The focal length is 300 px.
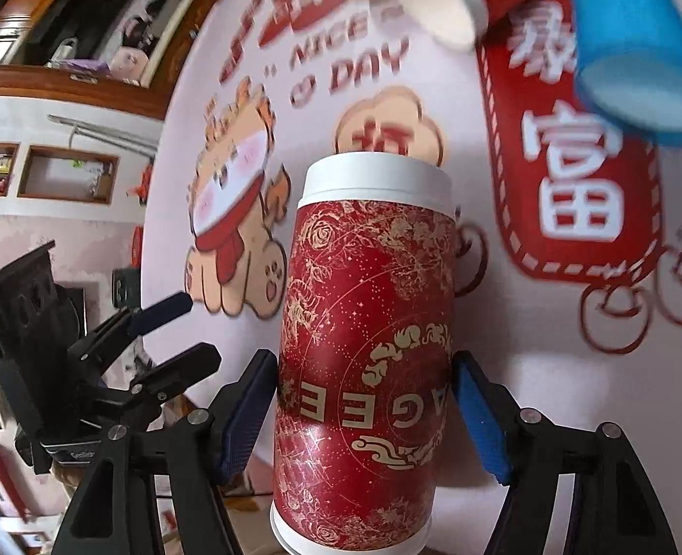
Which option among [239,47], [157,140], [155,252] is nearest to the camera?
[239,47]

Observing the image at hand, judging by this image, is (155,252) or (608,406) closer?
(608,406)

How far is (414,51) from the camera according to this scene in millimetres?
164

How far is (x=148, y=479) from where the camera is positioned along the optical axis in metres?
0.061

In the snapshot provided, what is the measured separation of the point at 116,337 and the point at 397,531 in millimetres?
216

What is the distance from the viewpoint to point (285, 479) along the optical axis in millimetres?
97

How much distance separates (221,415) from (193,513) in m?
0.036

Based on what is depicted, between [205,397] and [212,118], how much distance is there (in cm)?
37.2

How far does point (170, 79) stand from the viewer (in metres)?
1.084

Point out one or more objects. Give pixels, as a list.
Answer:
- blue plastic cup (639, 46)

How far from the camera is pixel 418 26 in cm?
16.2

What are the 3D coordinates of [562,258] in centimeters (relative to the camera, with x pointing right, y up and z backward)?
(10.5, 1.0, -11.5)

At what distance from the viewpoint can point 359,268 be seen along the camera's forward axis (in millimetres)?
95

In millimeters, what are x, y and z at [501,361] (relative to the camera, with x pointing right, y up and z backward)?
(80, -42, -133)

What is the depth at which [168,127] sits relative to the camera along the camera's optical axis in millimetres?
506

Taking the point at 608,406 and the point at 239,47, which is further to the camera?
the point at 239,47

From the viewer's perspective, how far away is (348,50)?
0.202 m

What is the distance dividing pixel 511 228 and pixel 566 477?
0.464 ft
